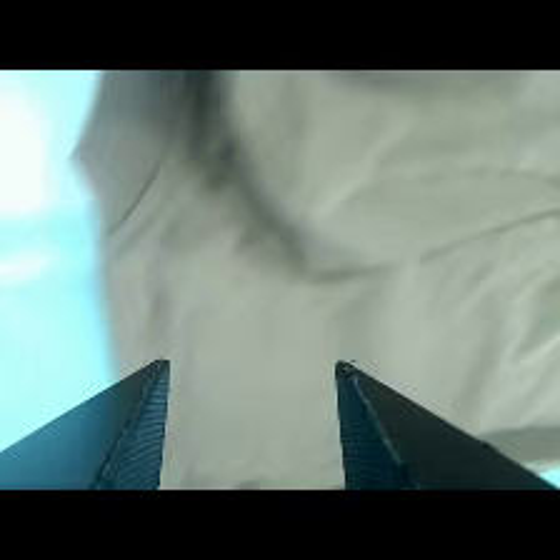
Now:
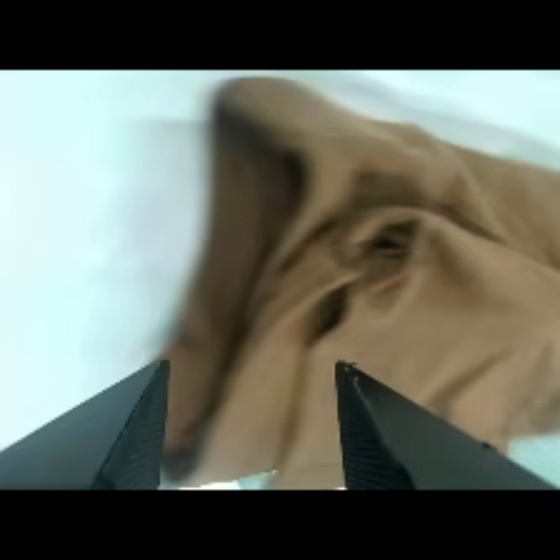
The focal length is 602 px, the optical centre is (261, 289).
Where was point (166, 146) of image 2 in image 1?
out of view
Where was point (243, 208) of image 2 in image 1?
out of view
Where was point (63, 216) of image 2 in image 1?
out of view
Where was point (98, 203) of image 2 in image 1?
out of view
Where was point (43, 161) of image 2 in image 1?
out of view
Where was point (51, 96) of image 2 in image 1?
out of view
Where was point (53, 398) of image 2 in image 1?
out of view
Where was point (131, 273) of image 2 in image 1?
out of view
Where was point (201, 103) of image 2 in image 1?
out of view
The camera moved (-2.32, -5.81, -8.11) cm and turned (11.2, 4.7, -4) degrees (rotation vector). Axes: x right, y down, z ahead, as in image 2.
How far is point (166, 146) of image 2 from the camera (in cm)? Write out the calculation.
In image 1: out of view, so can't triangulate
Estimated depth: about 23.8 cm
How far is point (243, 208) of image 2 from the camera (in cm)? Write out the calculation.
In image 1: out of view, so can't triangulate
Estimated depth: about 26.0 cm
